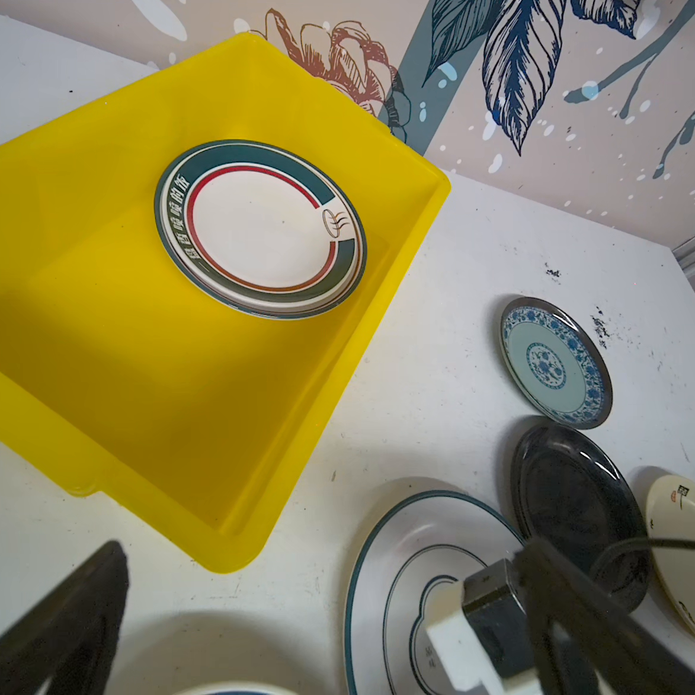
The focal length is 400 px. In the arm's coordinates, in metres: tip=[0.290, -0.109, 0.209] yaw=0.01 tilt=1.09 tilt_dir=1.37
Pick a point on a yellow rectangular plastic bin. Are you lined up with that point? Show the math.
Yellow rectangular plastic bin: at (167, 400)
Where the gripper would land if it went straight down: (206, 590)
Offset right in the picture ≈ -0.045 m
Offset up in the picture ≈ 0.110 m
Picture right, in the arm's axes = (cos(yaw), sin(yaw)) = (cos(0.01), sin(0.01)) = (1.000, 0.010)
Picture up, in the arm's axes = (-sin(yaw), cos(yaw)) = (-0.010, 1.000)
Move = offset right × picture right + offset up × picture up = -0.045 × (1.000, 0.010) + 0.110 × (-0.010, 1.000) = (-0.046, 0.110) m
Goal = tip + move = (0.290, -0.109) + (-0.046, 0.110) = (0.244, 0.001) m
Length of the move = √((-0.046)² + 0.110²) = 0.119 m
Lined up (within 0.02 m)? 0.119 ≥ 0.02, so no
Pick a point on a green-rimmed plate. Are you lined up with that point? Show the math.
Green-rimmed plate: at (258, 224)
Where the gripper would land if it went straight down: (206, 590)
Offset right in the picture ≈ 0.003 m
Offset up in the picture ≈ 0.278 m
Picture right, in the arm's axes = (cos(yaw), sin(yaw)) = (cos(0.01), sin(0.01)) = (1.000, 0.010)
Picture up, in the arm's axes = (-sin(yaw), cos(yaw)) = (-0.010, 1.000)
Move = offset right × picture right + offset up × picture up = 0.003 × (1.000, 0.010) + 0.278 × (-0.010, 1.000) = (0.000, 0.278) m
Goal = tip + move = (0.290, -0.109) + (0.000, 0.278) = (0.290, 0.169) m
Length of the move = √(0.000² + 0.278²) = 0.278 m
Lined up (within 0.02 m)? 0.278 ≥ 0.02, so no
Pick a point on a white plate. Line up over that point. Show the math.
White plate: at (439, 535)
Where the gripper would land if it went straight down: (206, 590)
Offset right in the picture ≈ 0.171 m
Offset up in the picture ≈ 0.035 m
Picture right, in the arm's axes = (cos(yaw), sin(yaw)) = (cos(0.01), sin(0.01)) = (1.000, 0.010)
Picture up, in the arm's axes = (-sin(yaw), cos(yaw)) = (-0.010, 1.000)
Move = offset right × picture right + offset up × picture up = 0.171 × (1.000, 0.010) + 0.035 × (-0.010, 1.000) = (0.171, 0.037) m
Goal = tip + move = (0.290, -0.109) + (0.171, 0.037) = (0.461, -0.072) m
Length of the move = √(0.171² + 0.037²) = 0.175 m
Lined up before moving (within 0.02 m)? 0.175 ≥ 0.02, so no
